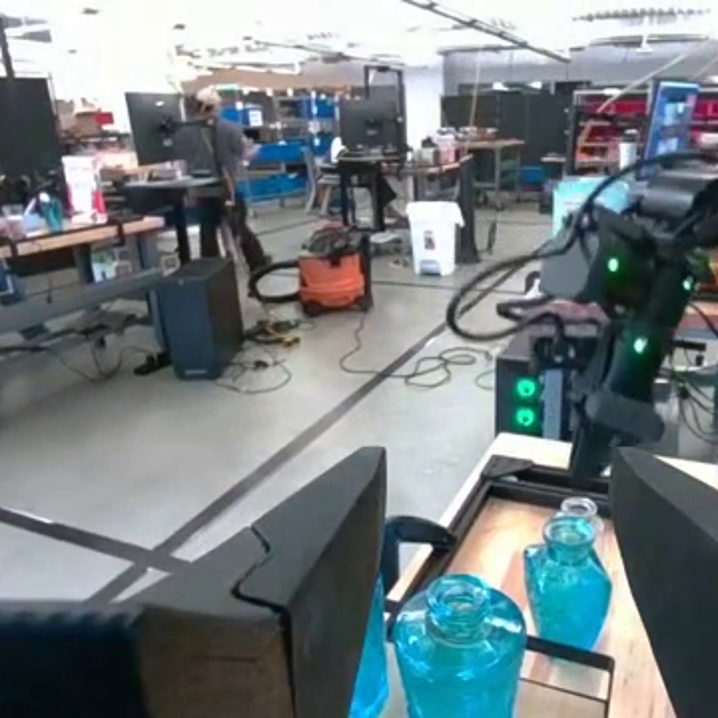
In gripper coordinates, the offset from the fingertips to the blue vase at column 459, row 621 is 0.5 cm to the left, 17.7 cm down and 16.5 cm forward.
